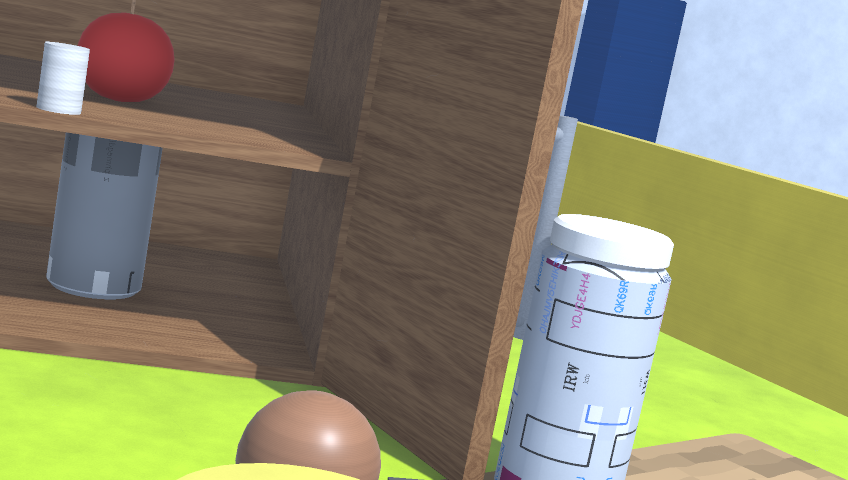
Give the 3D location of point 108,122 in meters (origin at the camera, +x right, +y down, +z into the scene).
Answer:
(-0.187, -0.070, 0.731)

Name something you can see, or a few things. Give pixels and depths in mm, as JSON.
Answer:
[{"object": "cylinder", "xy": [62, 78], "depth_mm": 726}]

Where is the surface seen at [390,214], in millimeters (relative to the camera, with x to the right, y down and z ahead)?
(-20, -15, 727)

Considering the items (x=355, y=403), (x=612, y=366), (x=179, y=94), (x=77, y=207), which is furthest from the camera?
(x=179, y=94)

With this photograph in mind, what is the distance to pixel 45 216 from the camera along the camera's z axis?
40.66 inches

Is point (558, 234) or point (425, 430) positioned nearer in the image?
point (558, 234)

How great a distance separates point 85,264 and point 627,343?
0.402 meters

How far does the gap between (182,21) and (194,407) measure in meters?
0.422

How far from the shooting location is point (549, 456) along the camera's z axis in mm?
633

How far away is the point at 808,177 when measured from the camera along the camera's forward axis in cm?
307.7

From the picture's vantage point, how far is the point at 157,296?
888mm

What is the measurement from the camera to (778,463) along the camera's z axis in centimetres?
81.1

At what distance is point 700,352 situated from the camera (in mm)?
1078

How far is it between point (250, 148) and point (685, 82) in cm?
265.9

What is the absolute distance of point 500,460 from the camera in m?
0.661

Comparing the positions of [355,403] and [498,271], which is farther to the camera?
[355,403]

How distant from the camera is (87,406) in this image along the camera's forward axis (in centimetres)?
67.9

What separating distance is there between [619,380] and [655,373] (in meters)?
0.364
